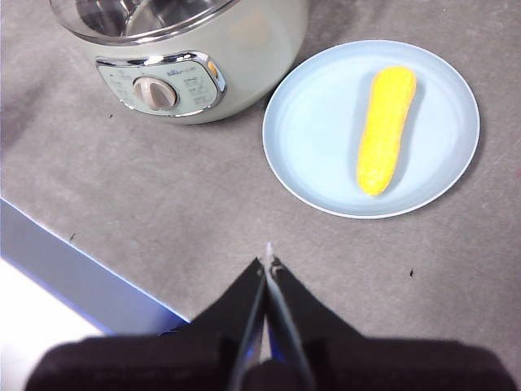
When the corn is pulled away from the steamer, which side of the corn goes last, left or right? left
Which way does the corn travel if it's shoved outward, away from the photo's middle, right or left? right
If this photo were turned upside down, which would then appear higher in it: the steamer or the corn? the corn
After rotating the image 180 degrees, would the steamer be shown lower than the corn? yes
